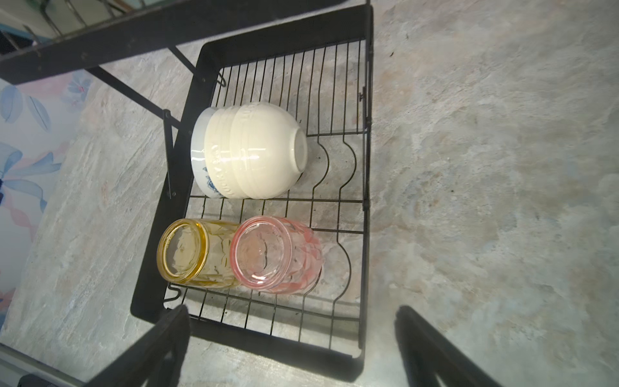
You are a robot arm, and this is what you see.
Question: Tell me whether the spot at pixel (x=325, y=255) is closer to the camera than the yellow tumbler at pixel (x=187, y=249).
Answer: Nope.

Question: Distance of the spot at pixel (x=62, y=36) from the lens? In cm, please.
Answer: Approx. 12.3 centimeters.

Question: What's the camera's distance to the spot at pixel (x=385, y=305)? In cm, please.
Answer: Approx. 25.1 centimeters.

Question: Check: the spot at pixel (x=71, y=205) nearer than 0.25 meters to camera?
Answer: Nope.

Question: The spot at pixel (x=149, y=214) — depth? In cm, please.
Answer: Approx. 40.9 centimeters.

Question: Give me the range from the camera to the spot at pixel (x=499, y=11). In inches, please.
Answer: Approx. 11.7 inches.

